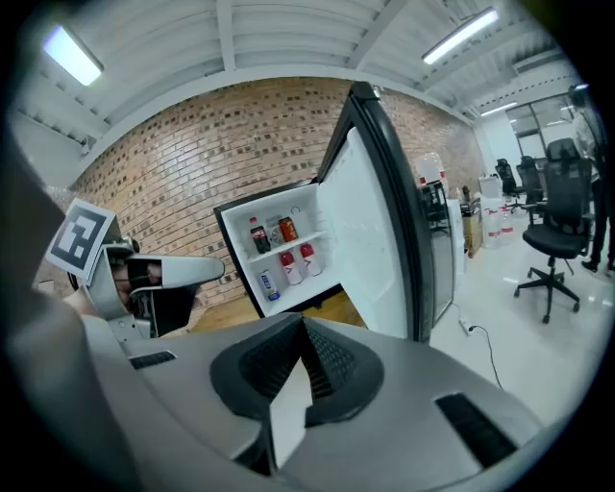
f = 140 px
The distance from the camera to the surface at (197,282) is 123 millimeters.
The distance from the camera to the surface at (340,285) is 606 millimeters.
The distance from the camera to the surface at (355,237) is 397 millimeters.
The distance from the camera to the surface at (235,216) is 557 millimeters.
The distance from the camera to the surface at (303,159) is 1061 millimeters.
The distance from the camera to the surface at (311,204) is 669 millimeters.
